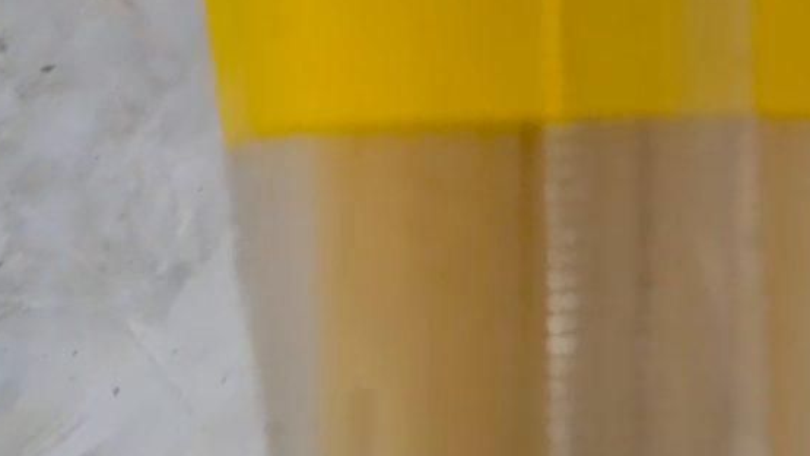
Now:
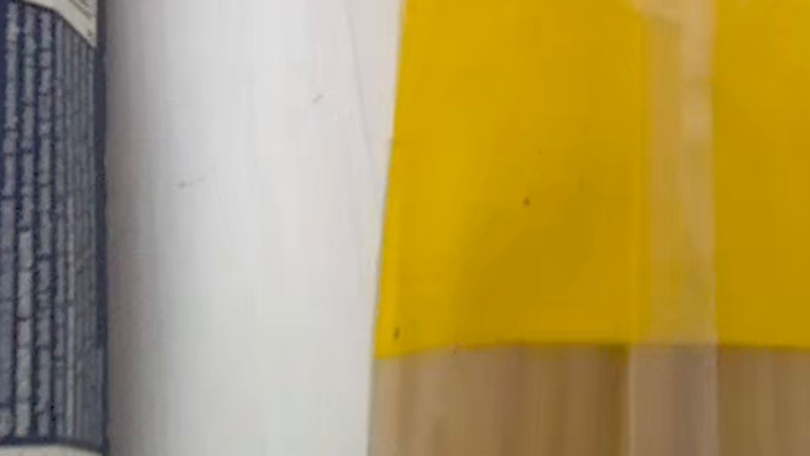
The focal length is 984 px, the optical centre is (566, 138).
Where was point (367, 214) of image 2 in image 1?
out of view
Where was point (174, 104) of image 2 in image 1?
out of view
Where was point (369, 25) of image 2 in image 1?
out of view
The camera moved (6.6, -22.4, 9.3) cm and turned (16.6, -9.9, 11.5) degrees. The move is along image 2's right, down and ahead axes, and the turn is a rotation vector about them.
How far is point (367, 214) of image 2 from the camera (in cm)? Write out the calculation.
In image 1: out of view, so can't triangulate
Depth by eye ~ 17.0 cm
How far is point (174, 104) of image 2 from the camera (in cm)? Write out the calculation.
In image 1: out of view, so can't triangulate
Depth by eye ~ 18.3 cm
